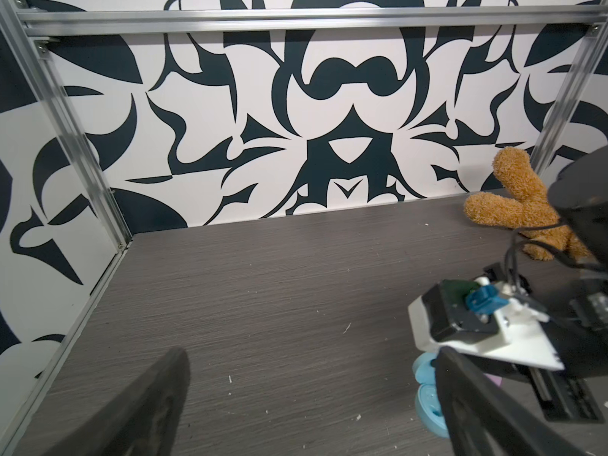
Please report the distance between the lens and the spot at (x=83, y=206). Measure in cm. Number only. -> 54.6
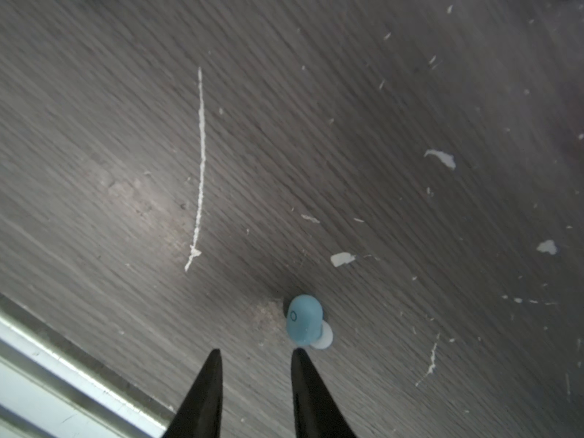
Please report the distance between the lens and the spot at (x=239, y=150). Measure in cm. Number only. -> 10.0
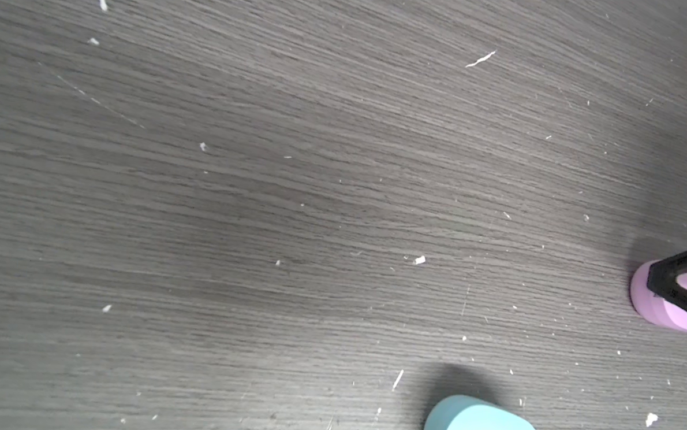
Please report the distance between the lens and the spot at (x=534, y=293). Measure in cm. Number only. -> 21.7
